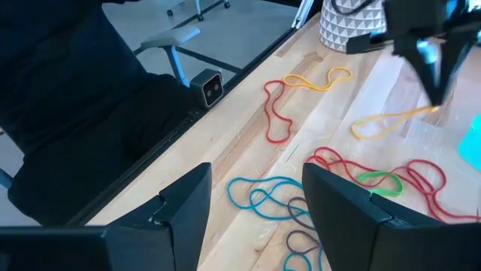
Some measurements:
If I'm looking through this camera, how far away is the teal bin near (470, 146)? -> Roughly 30.9 centimetres from the viewpoint.
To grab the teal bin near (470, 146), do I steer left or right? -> My answer: right.
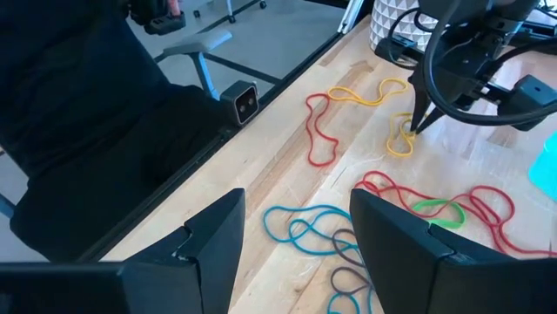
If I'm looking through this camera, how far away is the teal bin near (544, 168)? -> Roughly 30.9 centimetres from the viewpoint.
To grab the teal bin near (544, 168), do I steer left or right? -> My answer: right.
